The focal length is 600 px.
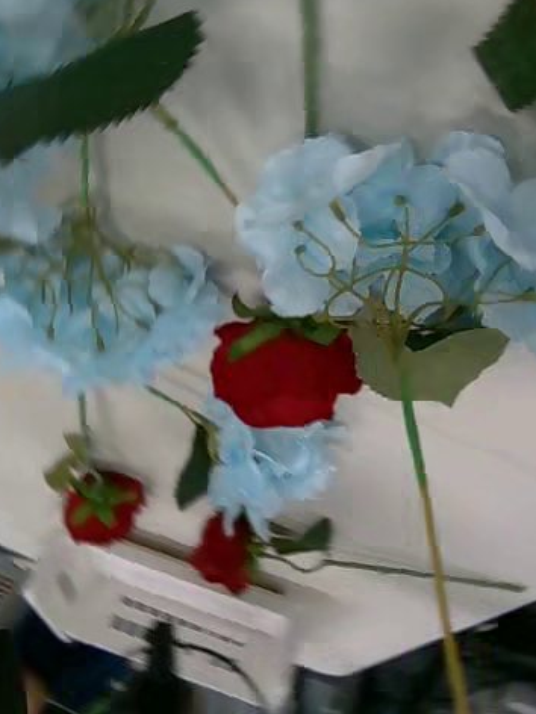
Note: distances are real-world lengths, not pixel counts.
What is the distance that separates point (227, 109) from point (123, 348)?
143mm

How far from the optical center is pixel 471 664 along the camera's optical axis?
8.495ft

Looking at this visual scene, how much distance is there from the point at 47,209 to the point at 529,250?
0.199 metres

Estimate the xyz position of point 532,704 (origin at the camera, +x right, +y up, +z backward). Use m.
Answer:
(1.065, -1.403, -2.371)

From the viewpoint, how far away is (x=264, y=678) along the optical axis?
3.075ft

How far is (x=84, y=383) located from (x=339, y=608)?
0.586 m

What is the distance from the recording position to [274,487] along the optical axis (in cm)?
44.3

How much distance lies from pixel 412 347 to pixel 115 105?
6.38 inches

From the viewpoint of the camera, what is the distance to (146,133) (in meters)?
0.304

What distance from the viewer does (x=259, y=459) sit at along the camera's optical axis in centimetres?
39.8

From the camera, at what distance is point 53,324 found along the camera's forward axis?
0.356m

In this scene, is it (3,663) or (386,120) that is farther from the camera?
(386,120)

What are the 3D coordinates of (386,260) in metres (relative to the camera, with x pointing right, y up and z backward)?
(0.053, 0.043, -0.263)

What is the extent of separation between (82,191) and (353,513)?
0.382 meters

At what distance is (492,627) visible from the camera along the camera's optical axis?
7.886ft

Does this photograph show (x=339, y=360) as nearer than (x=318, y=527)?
Yes

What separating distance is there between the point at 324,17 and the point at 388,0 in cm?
2.6

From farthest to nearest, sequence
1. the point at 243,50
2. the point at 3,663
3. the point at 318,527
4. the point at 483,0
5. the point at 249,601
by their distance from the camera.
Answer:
the point at 249,601 > the point at 318,527 > the point at 243,50 > the point at 483,0 > the point at 3,663

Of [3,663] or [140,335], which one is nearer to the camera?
[3,663]

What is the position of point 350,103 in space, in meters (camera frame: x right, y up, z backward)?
(0.036, 0.111, -0.259)

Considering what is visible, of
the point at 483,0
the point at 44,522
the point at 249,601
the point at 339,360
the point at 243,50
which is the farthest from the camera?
the point at 44,522

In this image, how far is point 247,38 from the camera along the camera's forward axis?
9.88 inches

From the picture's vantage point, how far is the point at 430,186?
257mm
